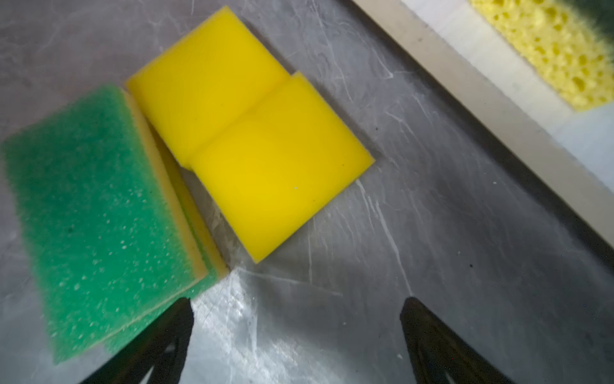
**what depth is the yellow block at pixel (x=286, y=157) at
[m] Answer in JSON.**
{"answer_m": 0.122}

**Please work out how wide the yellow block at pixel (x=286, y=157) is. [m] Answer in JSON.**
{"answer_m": 0.082}

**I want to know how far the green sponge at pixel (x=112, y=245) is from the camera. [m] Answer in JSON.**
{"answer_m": 0.104}

